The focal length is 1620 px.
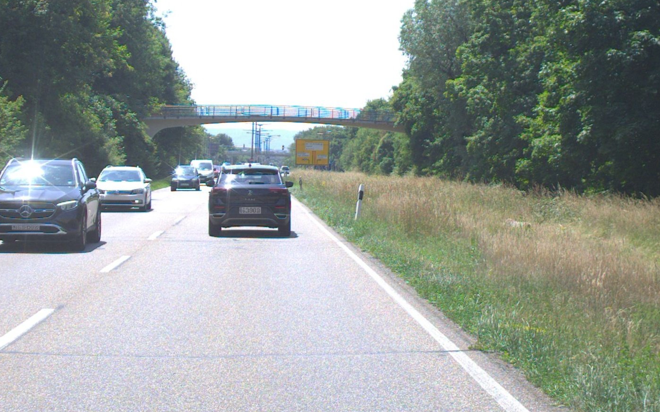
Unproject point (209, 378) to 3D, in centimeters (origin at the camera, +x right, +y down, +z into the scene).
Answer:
(-86, 122, 1151)

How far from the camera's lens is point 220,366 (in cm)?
1223

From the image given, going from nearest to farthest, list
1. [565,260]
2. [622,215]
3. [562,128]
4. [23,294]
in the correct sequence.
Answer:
[23,294]
[565,260]
[622,215]
[562,128]

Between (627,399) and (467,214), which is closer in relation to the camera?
(627,399)

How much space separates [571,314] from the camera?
53.3ft

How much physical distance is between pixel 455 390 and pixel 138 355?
3065 millimetres

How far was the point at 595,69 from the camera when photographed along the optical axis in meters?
51.9

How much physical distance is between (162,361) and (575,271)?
1082 centimetres

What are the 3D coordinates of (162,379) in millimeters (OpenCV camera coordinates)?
(-1184, 1223, 11452)

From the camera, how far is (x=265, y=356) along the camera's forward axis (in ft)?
42.2

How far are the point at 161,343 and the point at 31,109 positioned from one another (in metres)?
57.5

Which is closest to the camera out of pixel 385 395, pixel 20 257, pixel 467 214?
pixel 385 395

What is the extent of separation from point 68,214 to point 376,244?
18.5 feet

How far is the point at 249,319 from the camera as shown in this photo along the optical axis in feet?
52.3

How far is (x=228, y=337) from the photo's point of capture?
14.3 m

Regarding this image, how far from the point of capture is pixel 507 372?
1204 cm

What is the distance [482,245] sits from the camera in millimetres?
30690

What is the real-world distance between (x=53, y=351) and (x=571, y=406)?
4.82 m

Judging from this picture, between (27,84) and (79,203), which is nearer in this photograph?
(79,203)

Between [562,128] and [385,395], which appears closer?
[385,395]

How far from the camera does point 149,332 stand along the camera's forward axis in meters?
14.7

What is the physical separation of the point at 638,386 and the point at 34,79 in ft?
223

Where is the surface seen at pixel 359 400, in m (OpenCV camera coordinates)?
(0.19, 1.27, 10.64)
